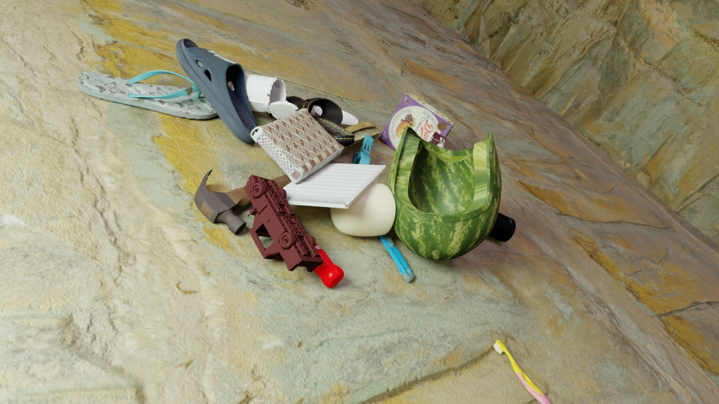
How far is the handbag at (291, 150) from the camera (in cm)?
98.2
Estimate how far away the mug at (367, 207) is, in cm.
95.1
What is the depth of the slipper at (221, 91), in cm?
102.5
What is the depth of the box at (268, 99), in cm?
109.4
